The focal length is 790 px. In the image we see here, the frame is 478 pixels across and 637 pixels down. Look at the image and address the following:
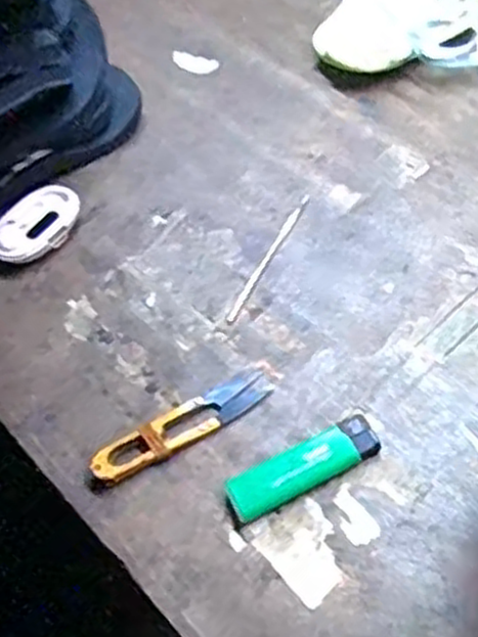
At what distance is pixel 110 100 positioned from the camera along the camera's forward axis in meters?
0.547

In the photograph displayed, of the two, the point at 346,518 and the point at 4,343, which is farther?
the point at 4,343

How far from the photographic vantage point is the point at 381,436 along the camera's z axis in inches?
16.07

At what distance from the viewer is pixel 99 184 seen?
550mm

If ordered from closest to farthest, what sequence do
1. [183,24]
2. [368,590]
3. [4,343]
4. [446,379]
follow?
[368,590]
[446,379]
[4,343]
[183,24]

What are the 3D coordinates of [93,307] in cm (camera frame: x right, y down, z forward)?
(-8.7, -0.6, 49.1)

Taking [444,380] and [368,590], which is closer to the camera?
[368,590]

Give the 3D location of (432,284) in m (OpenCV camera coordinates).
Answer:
(0.116, -0.020, 0.460)

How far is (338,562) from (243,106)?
0.336m

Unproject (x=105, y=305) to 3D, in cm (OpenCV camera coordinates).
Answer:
(-8.0, -0.8, 49.1)

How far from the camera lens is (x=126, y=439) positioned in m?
0.428

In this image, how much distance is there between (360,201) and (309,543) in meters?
0.228

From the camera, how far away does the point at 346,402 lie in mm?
426

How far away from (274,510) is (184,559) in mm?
50

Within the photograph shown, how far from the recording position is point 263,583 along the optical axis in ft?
1.237

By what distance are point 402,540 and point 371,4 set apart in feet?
1.285

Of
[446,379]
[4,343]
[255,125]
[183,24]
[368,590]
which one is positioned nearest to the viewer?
[368,590]

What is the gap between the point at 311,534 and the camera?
15.27 inches

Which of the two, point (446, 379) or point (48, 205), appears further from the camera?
point (48, 205)

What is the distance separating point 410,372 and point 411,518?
85 mm

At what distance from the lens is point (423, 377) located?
42.7 cm

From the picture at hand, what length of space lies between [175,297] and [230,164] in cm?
11.2

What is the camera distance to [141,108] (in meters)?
0.572
